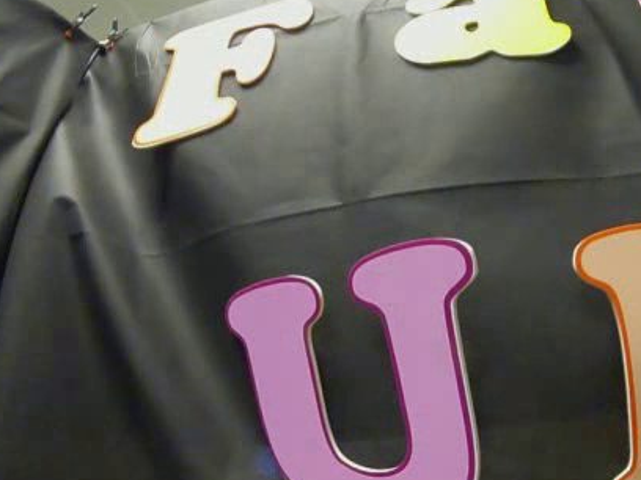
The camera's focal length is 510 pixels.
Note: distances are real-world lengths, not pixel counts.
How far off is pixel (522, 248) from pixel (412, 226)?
4.7 in

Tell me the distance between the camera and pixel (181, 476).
20.7 in

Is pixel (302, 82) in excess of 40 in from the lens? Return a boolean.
false

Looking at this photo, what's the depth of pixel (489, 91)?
22.5 in

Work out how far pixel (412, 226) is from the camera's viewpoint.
20.6 in

